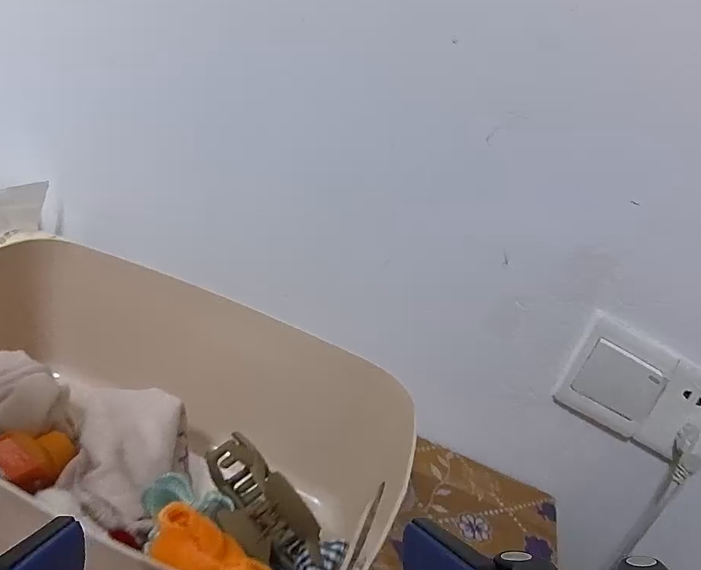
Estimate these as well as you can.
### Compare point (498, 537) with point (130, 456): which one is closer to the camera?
point (130, 456)

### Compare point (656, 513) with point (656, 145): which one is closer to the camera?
point (656, 145)

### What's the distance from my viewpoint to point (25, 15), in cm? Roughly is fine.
about 45 centimetres

